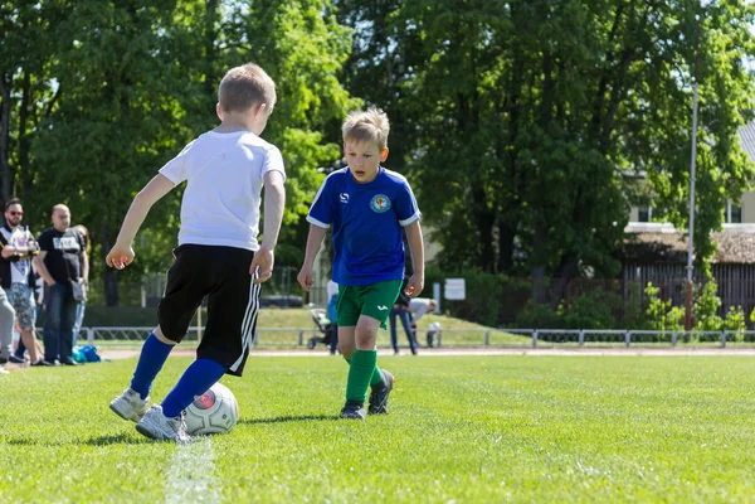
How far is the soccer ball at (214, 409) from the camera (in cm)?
682.0
